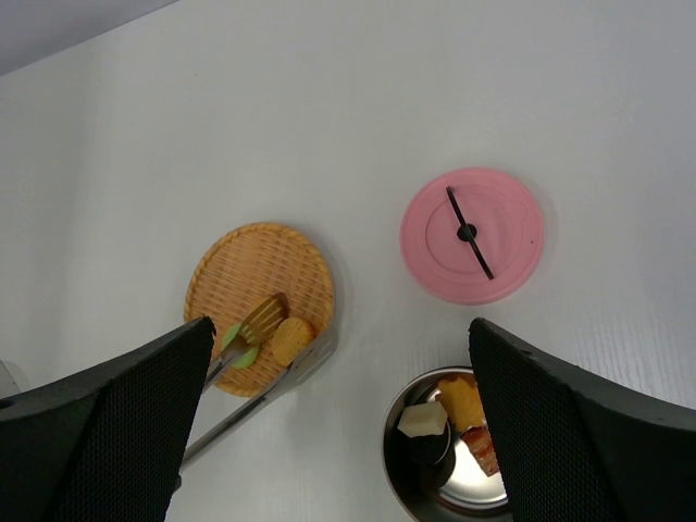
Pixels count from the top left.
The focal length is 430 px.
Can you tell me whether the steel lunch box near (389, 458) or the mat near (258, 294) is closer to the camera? steel lunch box
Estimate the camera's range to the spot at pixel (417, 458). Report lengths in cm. 33.1
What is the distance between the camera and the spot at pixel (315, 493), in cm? 39.1
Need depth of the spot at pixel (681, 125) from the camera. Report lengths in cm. 34.0
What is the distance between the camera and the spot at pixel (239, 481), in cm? 42.3
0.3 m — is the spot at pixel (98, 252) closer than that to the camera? no
